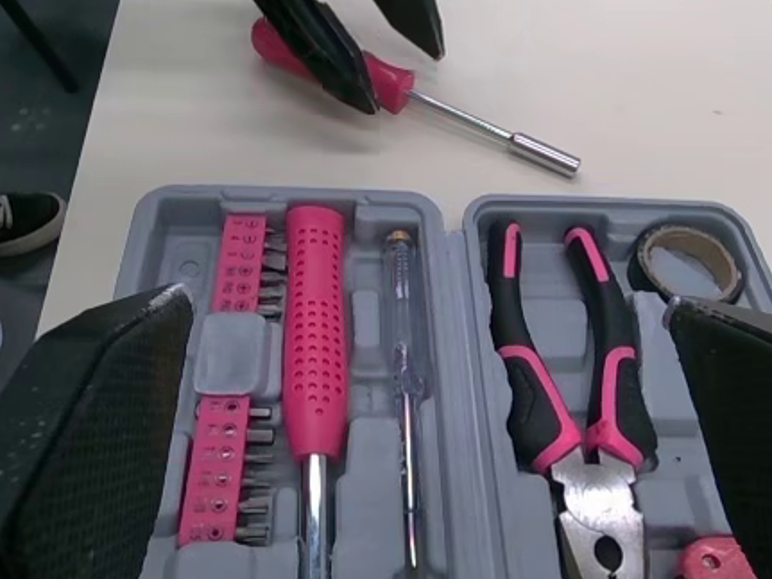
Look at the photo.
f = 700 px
- Would a 2 inches slot accommodate the pink handle located at column 314, row 312 widthwise?
A) No
B) Yes
- B)
- Need depth of the pink-and-black pliers located at column 591, row 465 from the camera.
A) 9 inches
B) 4 inches
- A)
